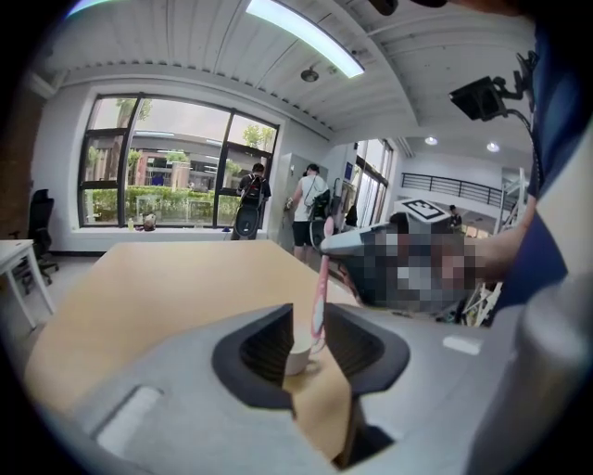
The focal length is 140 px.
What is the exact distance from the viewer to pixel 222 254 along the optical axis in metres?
0.63

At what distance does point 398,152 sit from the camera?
5050 millimetres

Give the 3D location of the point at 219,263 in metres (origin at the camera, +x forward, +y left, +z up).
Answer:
(0.538, 0.350, -0.116)

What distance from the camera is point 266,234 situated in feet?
8.37

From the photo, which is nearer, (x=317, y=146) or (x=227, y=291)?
(x=227, y=291)

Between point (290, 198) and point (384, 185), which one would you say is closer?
point (290, 198)

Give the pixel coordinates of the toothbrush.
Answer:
(320, 288)

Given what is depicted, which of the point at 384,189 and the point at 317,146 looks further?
the point at 384,189

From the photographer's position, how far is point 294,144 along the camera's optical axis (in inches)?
91.40

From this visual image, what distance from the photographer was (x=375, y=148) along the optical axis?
428.9 centimetres

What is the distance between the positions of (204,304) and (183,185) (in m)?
2.37

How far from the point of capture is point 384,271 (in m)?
0.15

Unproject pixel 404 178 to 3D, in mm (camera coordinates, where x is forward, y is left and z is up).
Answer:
(5650, -5023, 2845)

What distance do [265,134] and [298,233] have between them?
1.96m

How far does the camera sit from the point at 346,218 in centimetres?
378.9

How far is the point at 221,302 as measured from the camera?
0.34m

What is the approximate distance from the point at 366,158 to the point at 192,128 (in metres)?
4.75

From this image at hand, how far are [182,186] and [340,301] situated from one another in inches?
102.40

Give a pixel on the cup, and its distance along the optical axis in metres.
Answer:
(298,353), 0.183 metres
